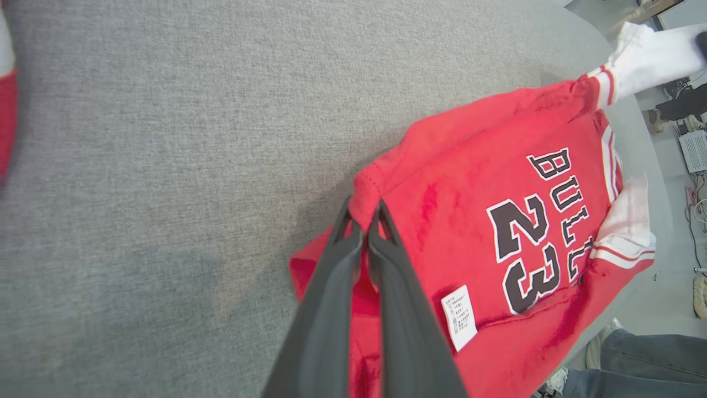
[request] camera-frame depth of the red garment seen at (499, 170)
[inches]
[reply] 8.5 inches.
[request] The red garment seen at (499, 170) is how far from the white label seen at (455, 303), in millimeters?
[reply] 112 millimeters.
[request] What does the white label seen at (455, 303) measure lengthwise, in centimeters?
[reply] 3.3 centimeters.
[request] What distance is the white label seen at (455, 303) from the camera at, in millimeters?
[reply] 168 millimeters.
